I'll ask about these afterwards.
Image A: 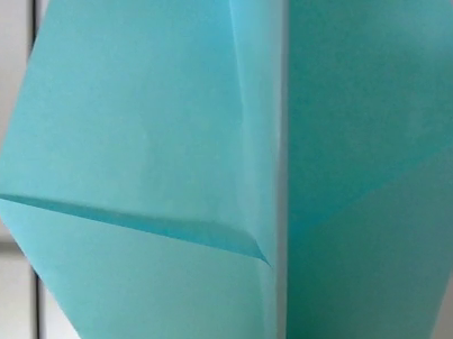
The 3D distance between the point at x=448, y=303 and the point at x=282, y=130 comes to 2.5 inches.
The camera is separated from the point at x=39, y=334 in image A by 6.0 inches.
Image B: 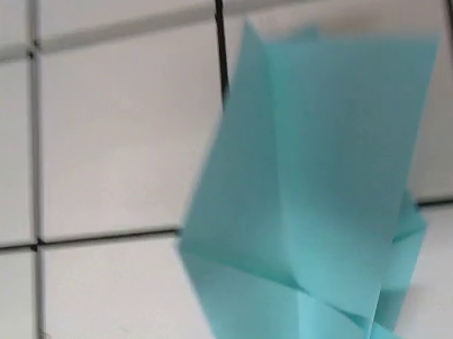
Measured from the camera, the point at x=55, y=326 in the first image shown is 5.9 inches away.
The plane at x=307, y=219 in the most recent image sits 7.2 inches from the camera.
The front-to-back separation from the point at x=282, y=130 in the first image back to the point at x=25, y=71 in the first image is 2.4 inches.
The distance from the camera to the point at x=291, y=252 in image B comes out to 7.2 inches.
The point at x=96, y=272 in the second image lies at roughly 8.2 inches from the camera.
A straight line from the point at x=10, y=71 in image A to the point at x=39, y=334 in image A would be 3.6 inches long.
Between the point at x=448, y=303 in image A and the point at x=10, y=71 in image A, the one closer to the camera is the point at x=448, y=303 in image A.
